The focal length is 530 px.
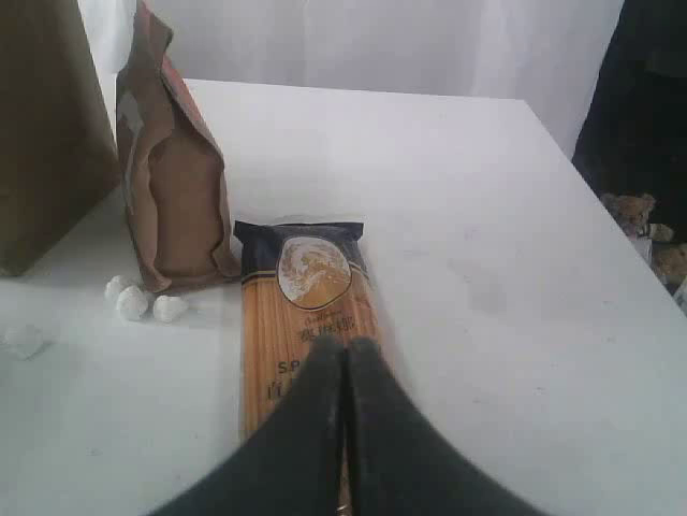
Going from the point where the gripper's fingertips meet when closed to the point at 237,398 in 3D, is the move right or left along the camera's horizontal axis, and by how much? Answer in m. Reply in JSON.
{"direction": "left", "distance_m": 0.059}

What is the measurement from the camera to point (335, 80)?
783 mm

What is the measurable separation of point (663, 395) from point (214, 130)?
482mm

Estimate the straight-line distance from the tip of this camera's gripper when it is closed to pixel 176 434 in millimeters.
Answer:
199

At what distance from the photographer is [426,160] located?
568 millimetres

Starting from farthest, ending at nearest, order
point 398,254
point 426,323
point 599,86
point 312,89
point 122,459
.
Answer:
point 599,86, point 312,89, point 398,254, point 426,323, point 122,459

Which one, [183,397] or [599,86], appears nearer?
[183,397]

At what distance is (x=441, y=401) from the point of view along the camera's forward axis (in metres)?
0.311

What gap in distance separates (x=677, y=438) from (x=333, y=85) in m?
0.626

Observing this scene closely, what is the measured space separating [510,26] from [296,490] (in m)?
0.773

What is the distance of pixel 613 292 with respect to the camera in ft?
1.323

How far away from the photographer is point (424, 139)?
2.016 feet

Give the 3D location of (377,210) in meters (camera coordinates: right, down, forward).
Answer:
(0.032, -0.022, 0.481)

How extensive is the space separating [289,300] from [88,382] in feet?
0.405

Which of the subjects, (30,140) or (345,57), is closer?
(30,140)

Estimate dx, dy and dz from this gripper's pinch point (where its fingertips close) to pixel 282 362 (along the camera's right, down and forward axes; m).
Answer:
(-0.033, 0.040, 0.179)

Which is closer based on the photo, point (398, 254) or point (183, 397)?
point (183, 397)

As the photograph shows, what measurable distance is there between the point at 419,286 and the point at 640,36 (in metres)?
0.640

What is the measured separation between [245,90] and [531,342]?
0.502 metres

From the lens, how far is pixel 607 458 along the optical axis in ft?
0.944

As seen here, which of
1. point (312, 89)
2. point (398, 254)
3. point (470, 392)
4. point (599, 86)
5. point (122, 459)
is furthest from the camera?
point (599, 86)

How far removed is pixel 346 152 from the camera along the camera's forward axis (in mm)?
573

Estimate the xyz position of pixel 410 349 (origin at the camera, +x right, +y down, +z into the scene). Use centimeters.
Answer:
(4.5, 7.5, 34.3)

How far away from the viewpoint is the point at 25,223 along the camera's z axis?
14.74 inches

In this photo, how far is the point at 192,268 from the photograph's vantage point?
367 millimetres

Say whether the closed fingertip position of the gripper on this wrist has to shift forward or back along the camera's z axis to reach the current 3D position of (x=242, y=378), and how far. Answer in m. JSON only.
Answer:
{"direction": "forward", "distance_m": 0.186}

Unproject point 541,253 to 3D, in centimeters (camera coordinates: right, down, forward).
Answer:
(16.5, 1.5, 44.0)
